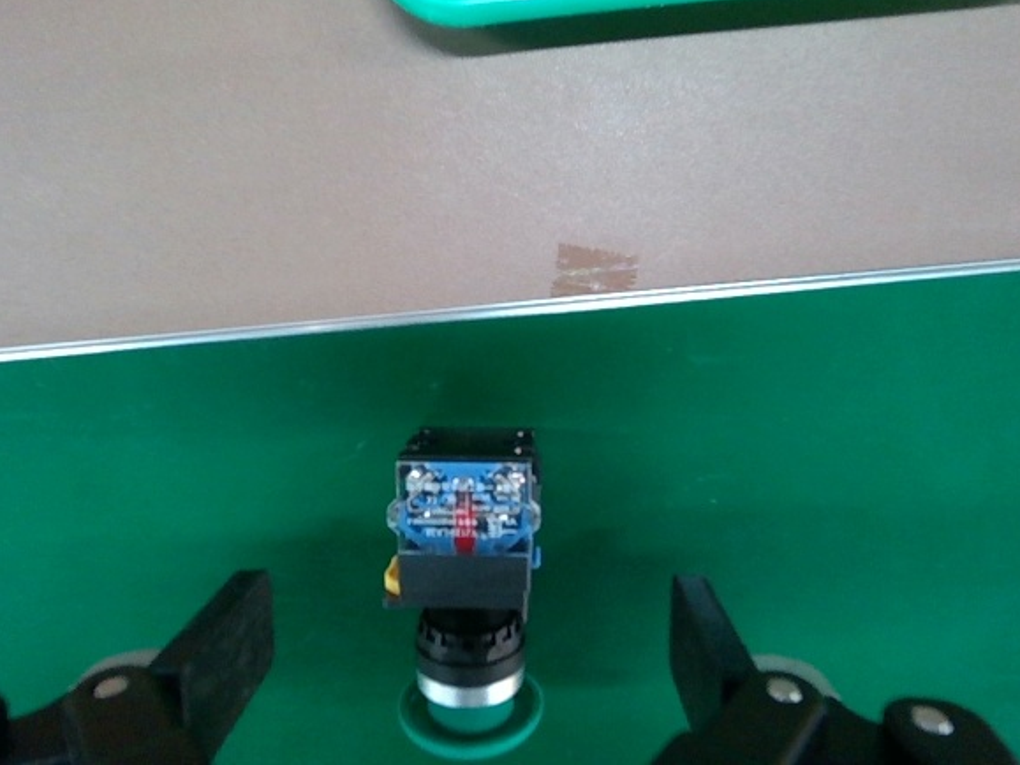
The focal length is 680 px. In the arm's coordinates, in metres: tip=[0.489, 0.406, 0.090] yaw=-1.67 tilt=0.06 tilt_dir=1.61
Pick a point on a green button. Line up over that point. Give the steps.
Green button: at (464, 598)
Spot straight below the gripper: (477, 593)
Offset right in the image: about -0.001 m
Offset up in the image: about 0.007 m
Image right, in the arm's axes = (cos(yaw), sin(yaw)) = (cos(-1.67), sin(-1.67)) = (-0.099, -0.995)
Image up, in the arm's axes = (-sin(yaw), cos(yaw)) = (0.995, -0.099)
Move = offset right * image right + offset up * image up = -0.001 * (-0.099, -0.995) + 0.007 * (0.995, -0.099) = (0.007, 0.000) m
Target = tip + move = (0.489, 0.406) + (0.007, 0.000) = (0.496, 0.406) m
Length of the move = sqrt(0.007^2 + 0.000^2) = 0.007 m
Lined up before moving (within 0.02 m)? 0.007 < 0.02, so yes
